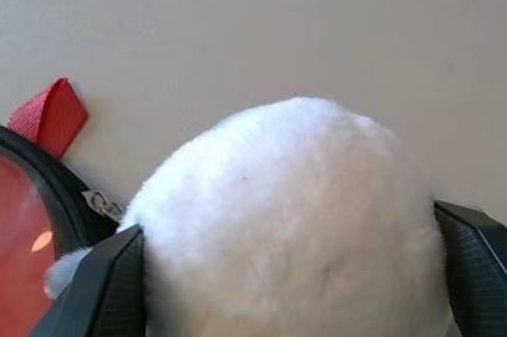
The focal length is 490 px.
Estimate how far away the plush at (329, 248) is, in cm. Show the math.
Physical size ≈ 7.5 cm
Endpoints: (147, 273), (440, 234)
Size in pixels = √((440 − 147)² + (273 − 234)²) = 296 px
Depth = focal length × physical size / size in pixels = 490 × 7.5 / 296 = 12.4 cm
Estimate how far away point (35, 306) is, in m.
0.161
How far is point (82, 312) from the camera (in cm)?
8.8
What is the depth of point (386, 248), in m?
0.121
